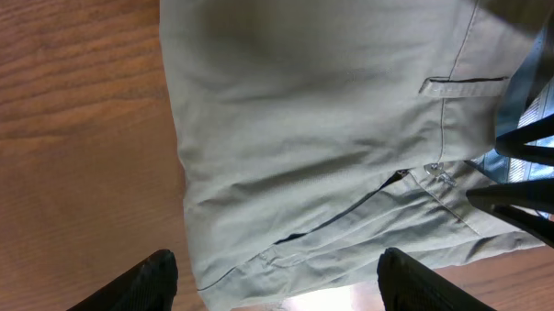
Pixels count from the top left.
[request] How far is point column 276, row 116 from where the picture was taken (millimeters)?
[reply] Roughly 183 mm.
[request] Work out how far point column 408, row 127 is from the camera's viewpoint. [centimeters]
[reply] Roughly 18.7 cm from the viewpoint.
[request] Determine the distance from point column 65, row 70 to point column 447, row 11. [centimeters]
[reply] Straight line: 27.7 cm.
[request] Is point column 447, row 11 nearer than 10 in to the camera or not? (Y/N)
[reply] Y.
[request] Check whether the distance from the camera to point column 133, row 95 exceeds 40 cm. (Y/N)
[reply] N.
